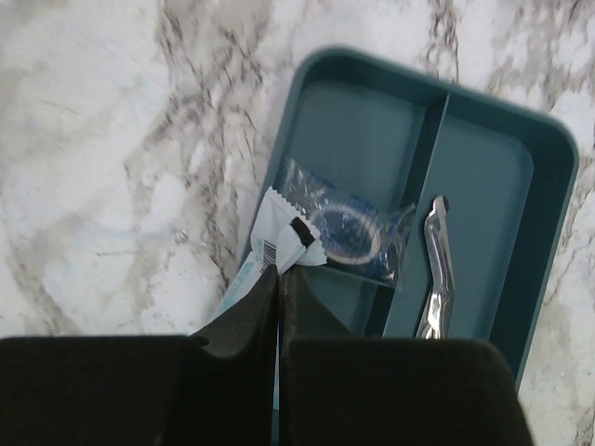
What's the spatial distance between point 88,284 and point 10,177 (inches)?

2.7 inches

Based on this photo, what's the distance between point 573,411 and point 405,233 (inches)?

6.4 inches

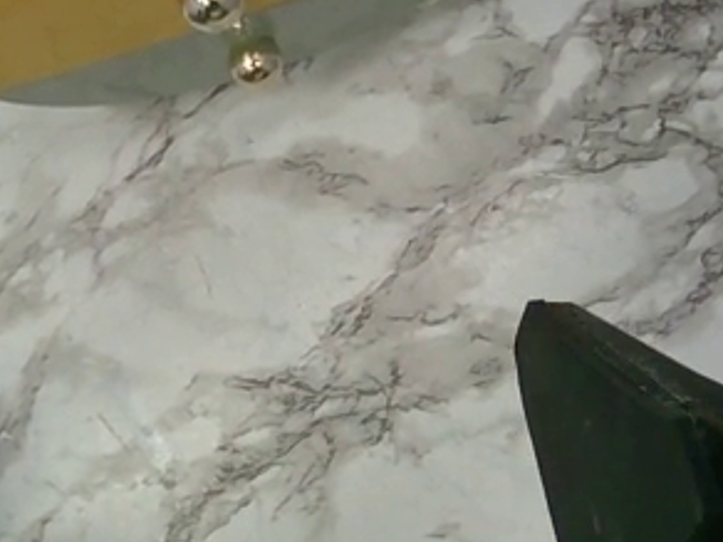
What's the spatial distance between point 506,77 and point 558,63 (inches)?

0.9 inches

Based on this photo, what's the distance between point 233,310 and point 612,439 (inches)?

13.6 inches

